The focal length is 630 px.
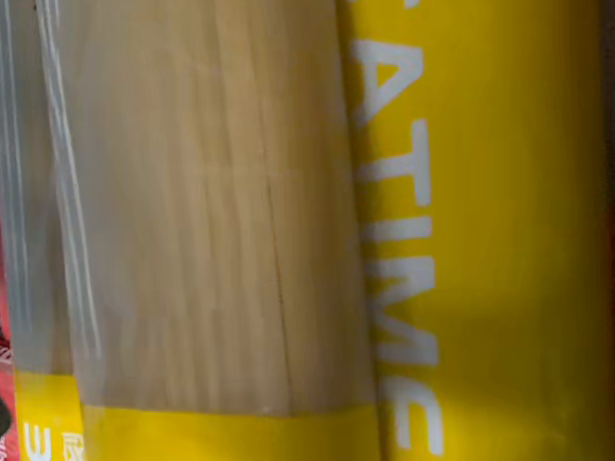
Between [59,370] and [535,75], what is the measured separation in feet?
0.404

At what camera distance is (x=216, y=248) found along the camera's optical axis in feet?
0.355

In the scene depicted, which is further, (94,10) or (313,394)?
(94,10)

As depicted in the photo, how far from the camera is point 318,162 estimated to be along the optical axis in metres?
0.109

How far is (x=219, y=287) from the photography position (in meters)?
0.108

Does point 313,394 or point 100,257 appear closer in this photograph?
point 313,394

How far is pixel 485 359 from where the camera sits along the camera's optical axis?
0.347ft

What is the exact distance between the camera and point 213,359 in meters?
0.107

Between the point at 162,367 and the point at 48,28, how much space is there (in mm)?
74

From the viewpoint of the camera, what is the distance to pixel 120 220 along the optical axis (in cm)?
12.0

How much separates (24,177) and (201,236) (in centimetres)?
9.4

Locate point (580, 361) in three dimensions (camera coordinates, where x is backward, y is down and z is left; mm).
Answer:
(-106, 20, -42)

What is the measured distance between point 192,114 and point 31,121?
8.8 centimetres

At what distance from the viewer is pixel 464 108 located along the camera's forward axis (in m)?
0.107

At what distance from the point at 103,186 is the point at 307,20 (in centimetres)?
4.8

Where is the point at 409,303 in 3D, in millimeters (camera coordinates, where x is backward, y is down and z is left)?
(-111, 12, -17)

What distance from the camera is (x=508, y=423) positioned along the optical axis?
0.105 metres

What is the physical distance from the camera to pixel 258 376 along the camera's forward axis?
103 millimetres

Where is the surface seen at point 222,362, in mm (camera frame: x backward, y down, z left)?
(-106, 22, 15)

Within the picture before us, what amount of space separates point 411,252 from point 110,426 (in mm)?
64
